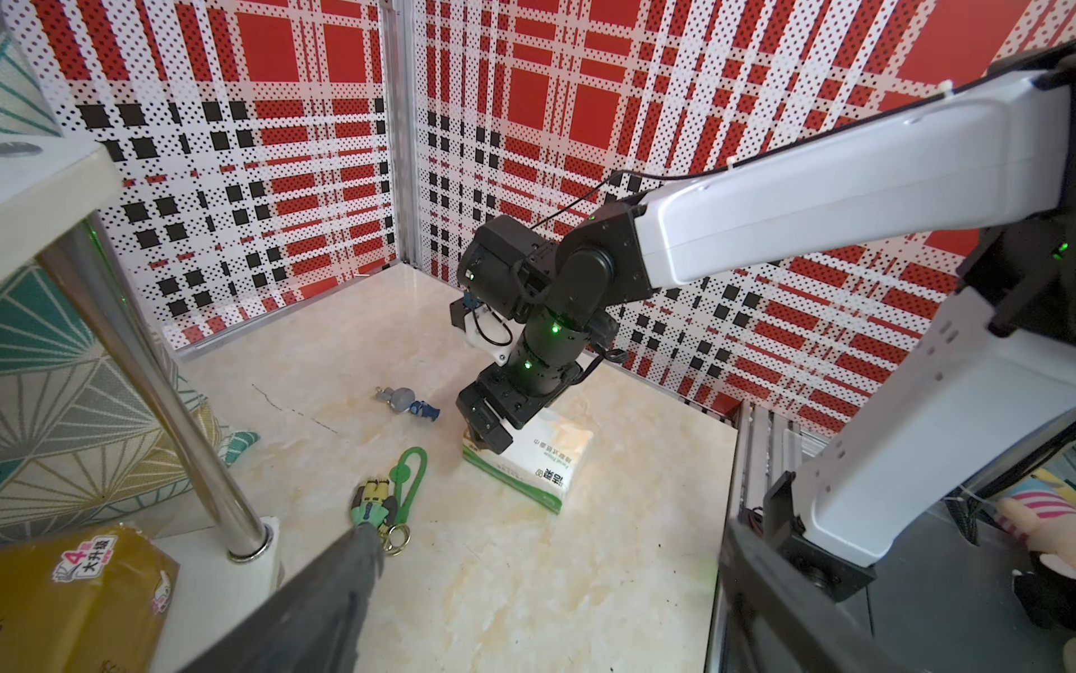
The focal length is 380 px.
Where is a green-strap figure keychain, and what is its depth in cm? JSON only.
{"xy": [383, 510], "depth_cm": 38.9}
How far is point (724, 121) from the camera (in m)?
0.487
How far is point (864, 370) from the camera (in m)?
0.536
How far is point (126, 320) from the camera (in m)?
0.176
